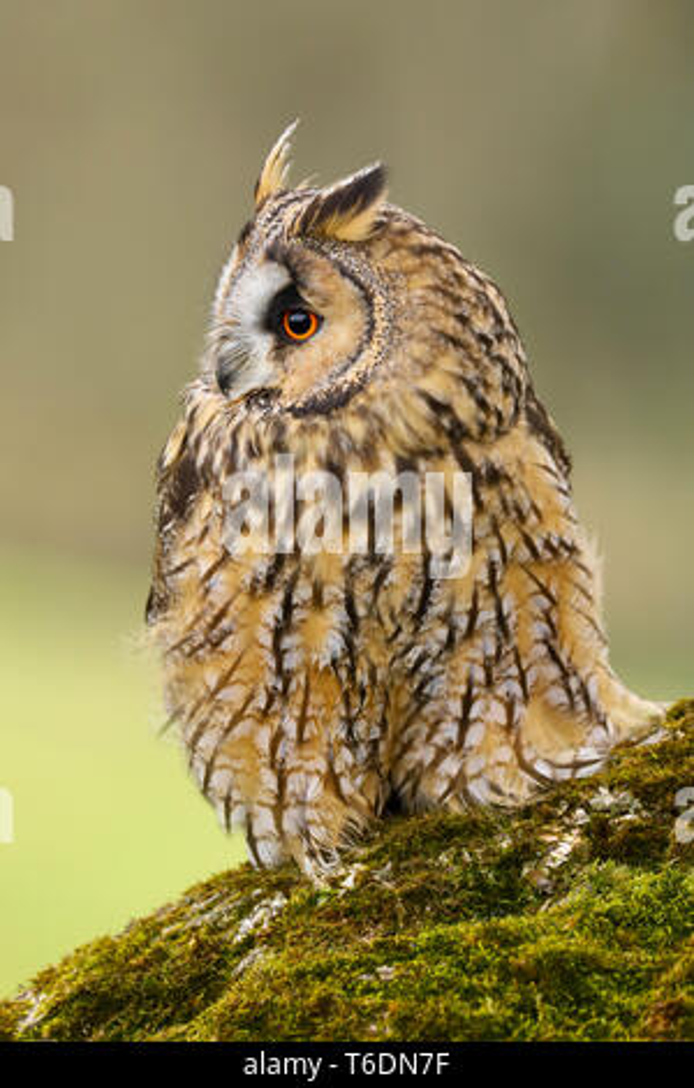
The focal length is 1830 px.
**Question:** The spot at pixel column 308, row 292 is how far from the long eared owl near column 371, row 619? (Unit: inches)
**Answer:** 5.2 in

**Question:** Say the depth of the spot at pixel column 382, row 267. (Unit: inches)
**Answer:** 29.1 in

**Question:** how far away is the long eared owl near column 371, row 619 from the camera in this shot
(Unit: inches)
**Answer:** 29.1 in

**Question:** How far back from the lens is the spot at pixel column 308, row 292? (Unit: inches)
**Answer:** 28.7 in

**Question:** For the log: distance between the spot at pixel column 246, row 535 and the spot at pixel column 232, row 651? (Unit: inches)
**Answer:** 1.9 in

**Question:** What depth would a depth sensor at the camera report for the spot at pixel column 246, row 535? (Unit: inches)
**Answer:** 29.6 in

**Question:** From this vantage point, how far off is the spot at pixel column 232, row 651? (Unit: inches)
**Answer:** 29.7 in

